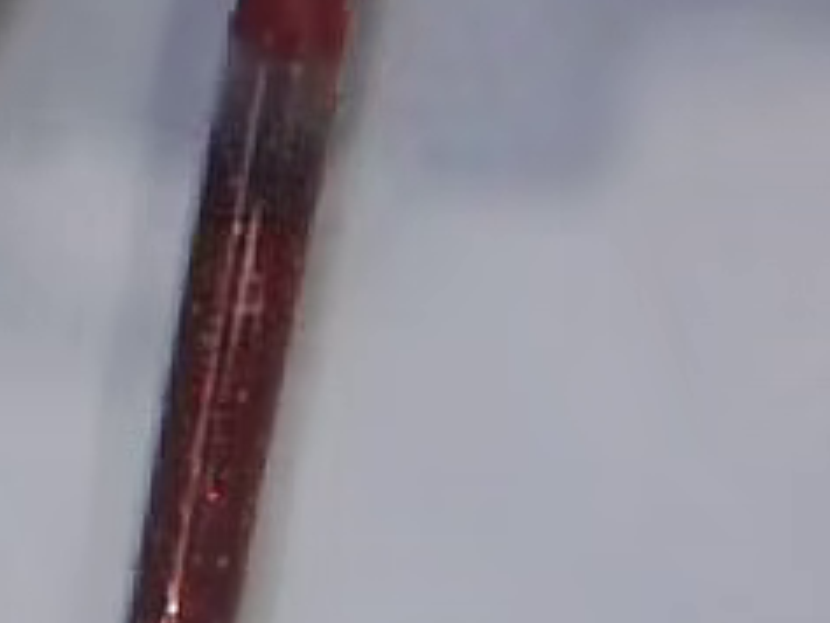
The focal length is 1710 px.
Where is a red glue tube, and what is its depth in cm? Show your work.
Position in the image: (243, 264)
Edge pixels: (189, 252), (303, 274)
Span in the image = sqrt((303 - 189)**2 + (274 - 252)**2) = 116 px
Physical span ~ 1.4 cm
Distance from the camera = focal length * physical span / span in the image = 1710 * 1.4 / 116 = 20.6 cm
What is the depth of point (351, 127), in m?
0.210
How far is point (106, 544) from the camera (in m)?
0.231
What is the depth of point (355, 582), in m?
0.227
